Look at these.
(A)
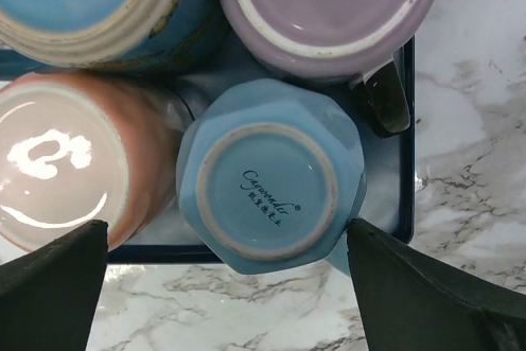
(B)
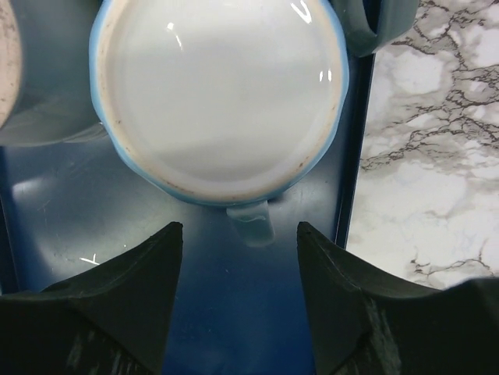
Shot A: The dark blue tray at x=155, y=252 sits 5.3in from the gripper's fingertips.
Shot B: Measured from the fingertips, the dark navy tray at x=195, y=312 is 4.0in away.
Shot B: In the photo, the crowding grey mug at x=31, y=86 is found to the left of the gripper.
